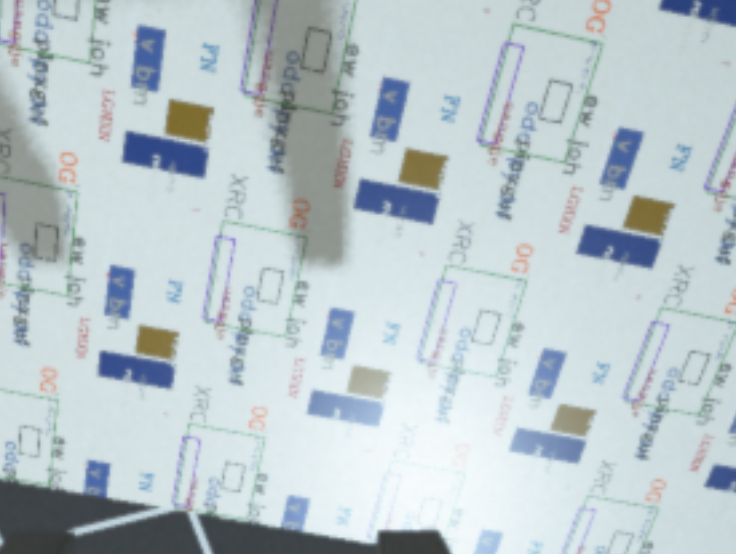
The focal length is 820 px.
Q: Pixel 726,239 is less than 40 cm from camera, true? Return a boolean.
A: true
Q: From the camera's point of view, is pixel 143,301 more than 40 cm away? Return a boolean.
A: false
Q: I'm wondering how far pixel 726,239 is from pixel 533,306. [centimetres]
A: approx. 4.3 cm
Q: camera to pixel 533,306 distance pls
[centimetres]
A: approx. 19.0 cm
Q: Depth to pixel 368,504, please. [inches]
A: approx. 7.9 in
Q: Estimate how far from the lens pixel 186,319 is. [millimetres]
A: approx. 184 mm
